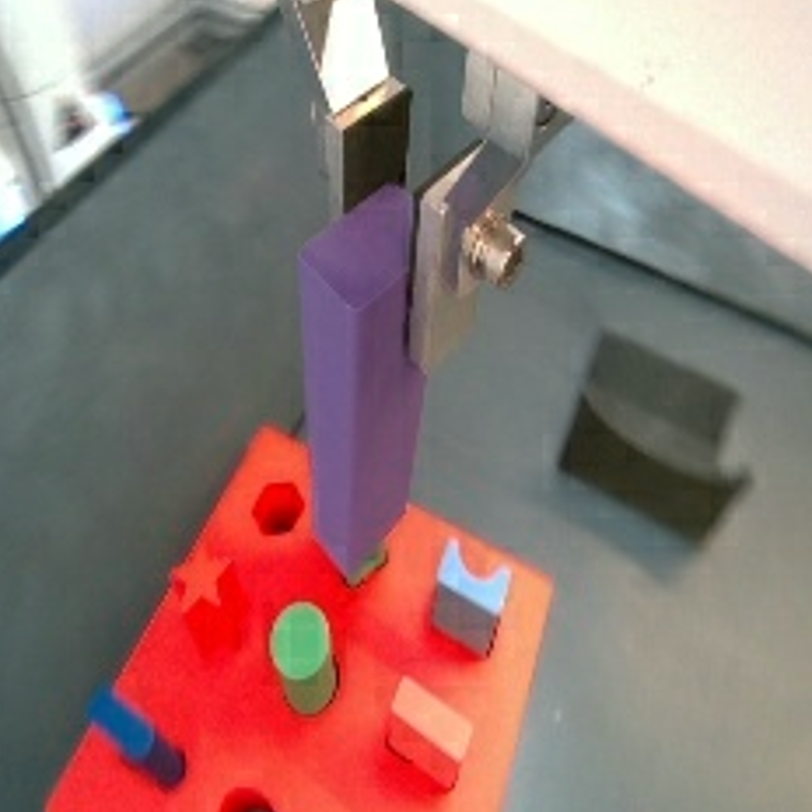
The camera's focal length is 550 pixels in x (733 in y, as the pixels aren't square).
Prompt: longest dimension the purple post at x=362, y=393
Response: 10.8 cm

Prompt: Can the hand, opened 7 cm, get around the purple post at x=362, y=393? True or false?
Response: true

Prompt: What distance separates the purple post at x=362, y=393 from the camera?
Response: 14.8 cm

